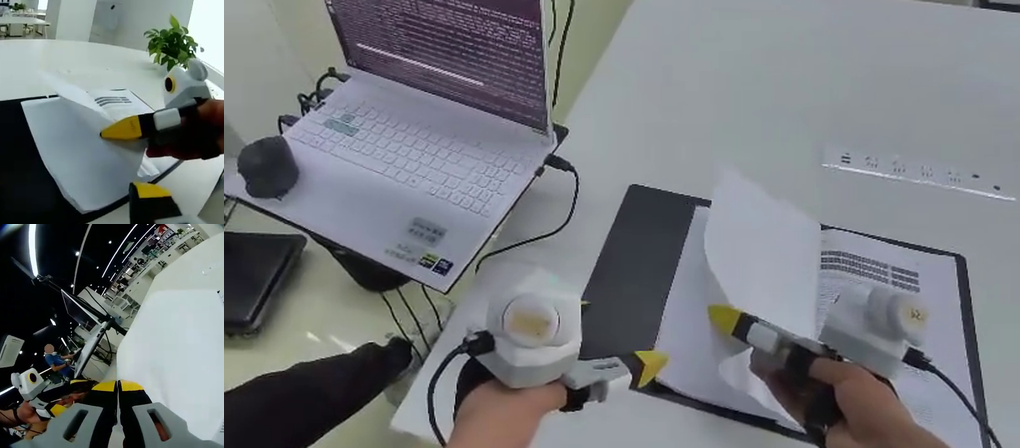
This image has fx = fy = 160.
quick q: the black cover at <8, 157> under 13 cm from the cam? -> No.
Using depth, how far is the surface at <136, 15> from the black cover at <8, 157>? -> 322.3 cm.
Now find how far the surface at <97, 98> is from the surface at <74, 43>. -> 78.9 cm.
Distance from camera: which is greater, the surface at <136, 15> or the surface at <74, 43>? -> The surface at <136, 15>.
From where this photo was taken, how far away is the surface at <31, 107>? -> 34.5 cm.
